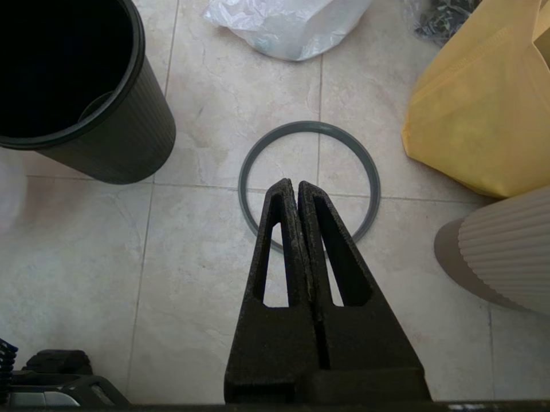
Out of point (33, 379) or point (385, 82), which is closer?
point (33, 379)

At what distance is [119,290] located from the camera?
63.8cm

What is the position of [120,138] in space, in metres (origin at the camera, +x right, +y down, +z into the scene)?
(-0.211, -0.091, 0.493)

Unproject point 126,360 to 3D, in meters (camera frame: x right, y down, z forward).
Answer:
(-0.253, 0.263, 0.616)

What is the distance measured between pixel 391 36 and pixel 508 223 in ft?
1.491

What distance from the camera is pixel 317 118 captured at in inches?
27.90

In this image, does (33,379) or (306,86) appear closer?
(33,379)

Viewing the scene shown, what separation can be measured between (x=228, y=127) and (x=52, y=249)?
0.391 meters

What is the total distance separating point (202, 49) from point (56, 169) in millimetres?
366

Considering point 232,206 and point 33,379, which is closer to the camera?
point 33,379

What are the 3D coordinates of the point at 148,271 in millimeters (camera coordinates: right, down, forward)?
(-227, 116, 646)

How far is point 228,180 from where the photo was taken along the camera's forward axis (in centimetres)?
68.4

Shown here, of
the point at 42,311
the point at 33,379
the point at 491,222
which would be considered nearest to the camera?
the point at 33,379

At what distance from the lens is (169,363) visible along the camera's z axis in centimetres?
61.5

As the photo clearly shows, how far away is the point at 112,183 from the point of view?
66.4 centimetres

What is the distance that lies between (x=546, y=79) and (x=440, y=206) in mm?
336

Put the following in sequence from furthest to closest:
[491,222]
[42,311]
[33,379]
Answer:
[42,311], [491,222], [33,379]

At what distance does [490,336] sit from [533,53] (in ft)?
1.525

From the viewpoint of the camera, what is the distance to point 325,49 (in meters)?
0.702

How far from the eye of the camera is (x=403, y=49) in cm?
73.7

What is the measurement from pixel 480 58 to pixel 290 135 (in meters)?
0.326

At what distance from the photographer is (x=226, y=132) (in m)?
0.702

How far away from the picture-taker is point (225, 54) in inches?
28.77
